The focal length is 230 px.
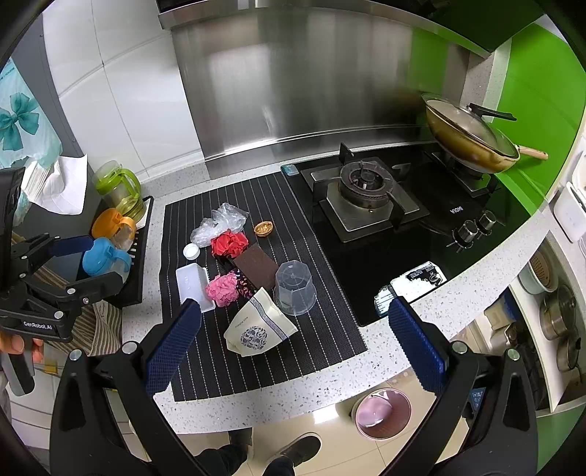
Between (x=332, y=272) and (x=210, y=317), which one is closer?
(x=210, y=317)

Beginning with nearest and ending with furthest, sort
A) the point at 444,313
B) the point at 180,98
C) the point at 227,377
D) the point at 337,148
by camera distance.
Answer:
the point at 227,377 < the point at 444,313 < the point at 180,98 < the point at 337,148

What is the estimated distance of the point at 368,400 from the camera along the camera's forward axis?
71.8cm

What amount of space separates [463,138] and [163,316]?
72.5cm

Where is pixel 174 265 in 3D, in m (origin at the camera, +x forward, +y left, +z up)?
(0.388, 0.226, -0.053)

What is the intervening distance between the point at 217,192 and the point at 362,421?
3.276 feet

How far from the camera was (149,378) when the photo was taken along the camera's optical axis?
5.6 cm

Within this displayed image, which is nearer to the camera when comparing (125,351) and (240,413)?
(125,351)

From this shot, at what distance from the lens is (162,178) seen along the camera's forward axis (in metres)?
0.481

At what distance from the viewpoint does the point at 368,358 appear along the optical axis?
0.915 ft

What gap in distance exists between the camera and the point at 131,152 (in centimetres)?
40.5

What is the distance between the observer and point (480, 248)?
36.8 centimetres

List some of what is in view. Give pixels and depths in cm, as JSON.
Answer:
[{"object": "white plastic box", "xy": [192, 287], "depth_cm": 31.6}, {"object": "white bottle cap", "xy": [190, 251], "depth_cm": 39.3}, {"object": "patterned paper pouch", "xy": [258, 329], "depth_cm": 30.5}, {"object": "pink bin", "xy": [383, 412], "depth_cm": 68.0}, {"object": "pink paper ball", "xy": [221, 289], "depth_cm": 31.0}, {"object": "brown card", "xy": [256, 269], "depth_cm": 34.8}]

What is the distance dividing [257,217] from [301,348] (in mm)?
266

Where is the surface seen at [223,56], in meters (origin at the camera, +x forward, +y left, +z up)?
(0.329, 0.141, 0.364)

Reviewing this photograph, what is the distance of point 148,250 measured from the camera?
413mm

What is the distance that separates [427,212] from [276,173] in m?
0.367

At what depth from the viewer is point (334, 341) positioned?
0.982 feet
